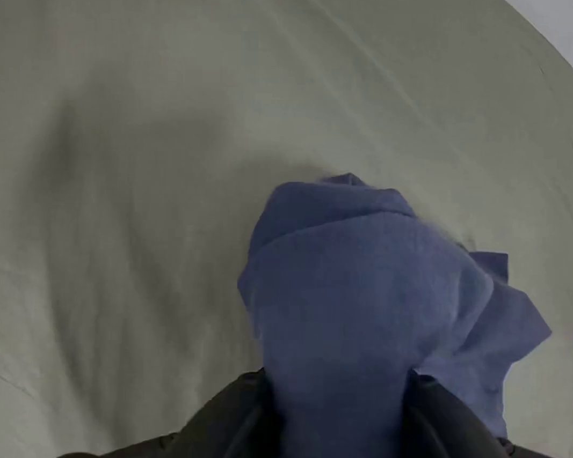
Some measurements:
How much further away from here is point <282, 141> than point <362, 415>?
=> Depth difference is 10.1cm.
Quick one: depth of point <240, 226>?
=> Maybe 15.6cm.
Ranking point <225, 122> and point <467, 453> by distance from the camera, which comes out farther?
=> Probably point <225, 122>.
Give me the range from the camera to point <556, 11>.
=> The depth is 50.0cm.
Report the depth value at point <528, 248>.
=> Roughly 22.9cm.
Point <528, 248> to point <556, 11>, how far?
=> About 92.0cm, straight-line.
